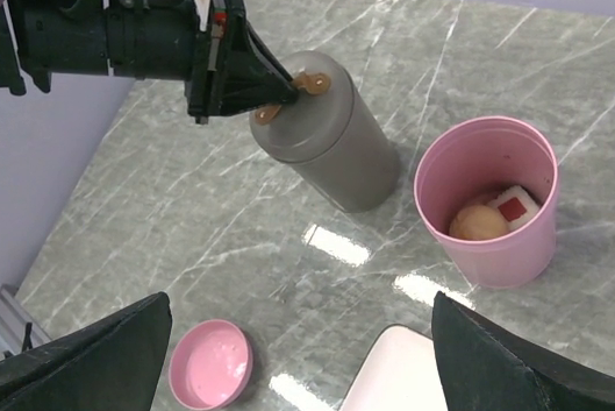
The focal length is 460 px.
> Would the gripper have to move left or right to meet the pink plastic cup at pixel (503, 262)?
Right.
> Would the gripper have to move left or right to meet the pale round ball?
Right.
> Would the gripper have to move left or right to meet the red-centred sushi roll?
Right.
